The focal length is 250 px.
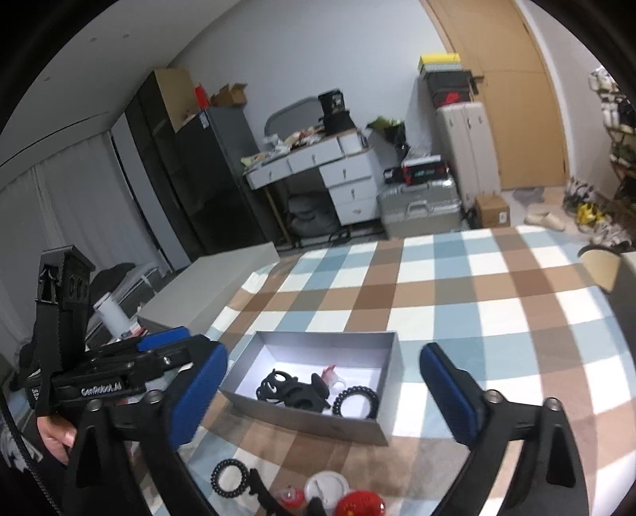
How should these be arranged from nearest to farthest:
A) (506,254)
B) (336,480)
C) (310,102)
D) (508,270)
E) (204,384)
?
1. (204,384)
2. (336,480)
3. (508,270)
4. (506,254)
5. (310,102)

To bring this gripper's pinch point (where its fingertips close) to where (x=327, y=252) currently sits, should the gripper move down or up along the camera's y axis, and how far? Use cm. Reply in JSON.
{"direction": "up", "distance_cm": 9.3}

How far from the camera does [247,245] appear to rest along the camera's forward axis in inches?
85.86

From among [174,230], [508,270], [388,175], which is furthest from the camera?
[174,230]

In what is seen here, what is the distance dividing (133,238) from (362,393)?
11.470 feet

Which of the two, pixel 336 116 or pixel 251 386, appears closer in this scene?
pixel 251 386

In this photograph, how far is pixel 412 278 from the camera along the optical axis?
15.46 inches

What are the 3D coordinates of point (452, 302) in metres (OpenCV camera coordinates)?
(0.179, 0.039, 0.309)

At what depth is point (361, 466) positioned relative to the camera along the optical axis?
17.3 centimetres

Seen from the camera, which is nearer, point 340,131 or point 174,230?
point 340,131

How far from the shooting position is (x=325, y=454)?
0.642 feet

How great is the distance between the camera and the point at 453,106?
3.327ft

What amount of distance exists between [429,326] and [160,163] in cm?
282.5

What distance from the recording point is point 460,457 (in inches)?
5.67

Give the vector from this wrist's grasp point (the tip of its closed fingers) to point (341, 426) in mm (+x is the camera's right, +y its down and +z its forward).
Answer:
(13, 90, 48)

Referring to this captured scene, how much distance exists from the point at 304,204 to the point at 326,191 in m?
0.225

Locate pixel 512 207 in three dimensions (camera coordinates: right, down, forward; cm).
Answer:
(131.7, -47.3, 129.8)

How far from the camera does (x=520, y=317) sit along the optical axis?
233mm

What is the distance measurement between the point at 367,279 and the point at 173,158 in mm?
2458

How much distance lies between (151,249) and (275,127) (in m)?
2.321

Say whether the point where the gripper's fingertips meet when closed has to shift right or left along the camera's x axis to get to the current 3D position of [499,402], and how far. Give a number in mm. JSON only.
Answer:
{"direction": "right", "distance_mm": 58}

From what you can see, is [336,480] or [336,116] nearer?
[336,480]

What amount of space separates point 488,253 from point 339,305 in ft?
0.927

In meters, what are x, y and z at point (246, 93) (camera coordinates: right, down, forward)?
(-0.740, -1.721, 1.753)

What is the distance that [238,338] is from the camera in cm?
41.9

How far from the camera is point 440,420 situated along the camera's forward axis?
18.5cm

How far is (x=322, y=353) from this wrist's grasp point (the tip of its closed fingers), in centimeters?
16.3
